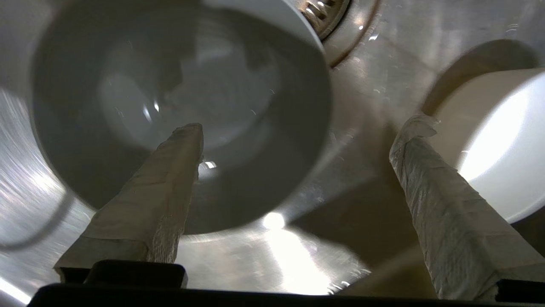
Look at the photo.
what's the real distance point (226, 168) to point (85, 122)
(in cm)
=> 8.5
I'm trying to figure out if point (264, 67) or point (287, 221) is closer to the camera. Which?
=> point (264, 67)
From where this photo was taken, how far away is point (226, 168)? (in cm)
=> 18.6
